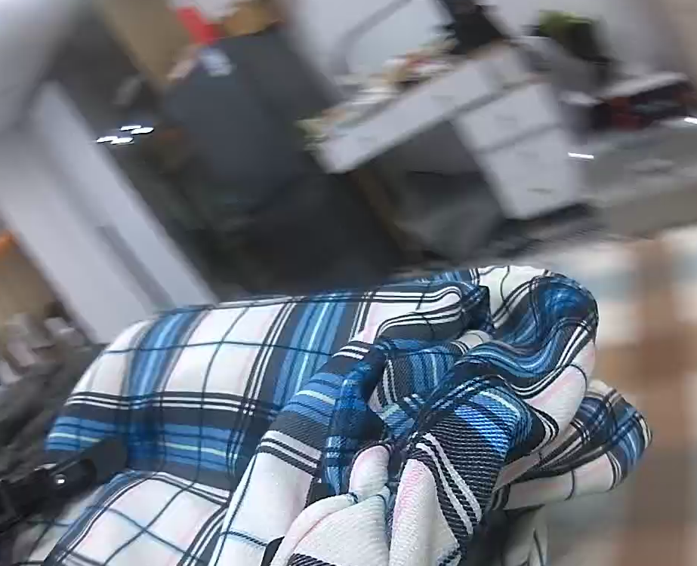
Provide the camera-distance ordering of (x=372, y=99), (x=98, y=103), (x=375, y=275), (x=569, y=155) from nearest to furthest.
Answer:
(x=569, y=155) → (x=372, y=99) → (x=375, y=275) → (x=98, y=103)

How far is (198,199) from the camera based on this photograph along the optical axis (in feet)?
8.231

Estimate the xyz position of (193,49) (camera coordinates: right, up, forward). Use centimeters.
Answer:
(-70.5, 111.8, 189.0)

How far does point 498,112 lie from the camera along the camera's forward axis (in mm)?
1354

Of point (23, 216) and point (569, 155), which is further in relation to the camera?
point (23, 216)

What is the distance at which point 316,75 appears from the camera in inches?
78.33

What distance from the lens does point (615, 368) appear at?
28.6 cm

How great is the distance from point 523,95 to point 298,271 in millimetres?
1395

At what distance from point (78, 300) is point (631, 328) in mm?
3502

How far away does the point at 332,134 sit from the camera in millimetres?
1770

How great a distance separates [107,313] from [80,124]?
1.412m

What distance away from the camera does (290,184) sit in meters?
2.021

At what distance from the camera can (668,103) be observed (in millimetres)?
979

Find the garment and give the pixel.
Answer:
(195, 399)

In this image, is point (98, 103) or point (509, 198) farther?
point (98, 103)

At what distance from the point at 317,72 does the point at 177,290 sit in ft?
5.901

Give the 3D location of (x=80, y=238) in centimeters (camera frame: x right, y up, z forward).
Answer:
(-200.8, 42.4, 310.0)

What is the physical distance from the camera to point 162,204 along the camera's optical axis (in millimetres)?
2710
